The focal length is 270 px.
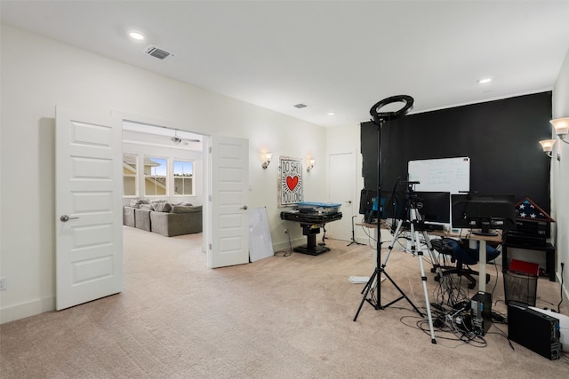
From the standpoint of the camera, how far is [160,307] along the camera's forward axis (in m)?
2.87

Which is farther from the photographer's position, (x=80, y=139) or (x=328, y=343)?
(x=80, y=139)

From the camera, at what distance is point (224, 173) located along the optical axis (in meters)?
4.31

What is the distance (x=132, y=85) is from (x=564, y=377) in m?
4.80

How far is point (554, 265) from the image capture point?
372 centimetres

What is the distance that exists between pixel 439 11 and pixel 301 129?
381 cm

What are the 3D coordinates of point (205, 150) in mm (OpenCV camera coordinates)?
(-1359, -676, 4648)

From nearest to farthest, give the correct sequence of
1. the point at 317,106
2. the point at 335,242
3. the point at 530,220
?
1. the point at 530,220
2. the point at 317,106
3. the point at 335,242

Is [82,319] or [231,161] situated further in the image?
[231,161]

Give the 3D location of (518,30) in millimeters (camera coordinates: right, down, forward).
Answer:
(2218, -1507, 2549)

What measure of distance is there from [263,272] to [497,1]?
3.91 m

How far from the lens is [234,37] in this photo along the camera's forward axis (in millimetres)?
2701

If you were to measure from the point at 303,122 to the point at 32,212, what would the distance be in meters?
4.75

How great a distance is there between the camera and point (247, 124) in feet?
15.8

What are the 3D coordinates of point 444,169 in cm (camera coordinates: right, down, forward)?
(294, -38, 496)

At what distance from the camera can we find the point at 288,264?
4480 millimetres

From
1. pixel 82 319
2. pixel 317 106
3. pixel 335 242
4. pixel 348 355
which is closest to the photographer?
pixel 348 355

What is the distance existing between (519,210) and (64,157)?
6025 millimetres

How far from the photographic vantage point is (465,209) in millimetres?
2564

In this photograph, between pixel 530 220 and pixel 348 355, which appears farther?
pixel 530 220

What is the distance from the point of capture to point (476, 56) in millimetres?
3047

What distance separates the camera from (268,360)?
6.55 feet

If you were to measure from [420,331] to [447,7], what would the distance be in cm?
277
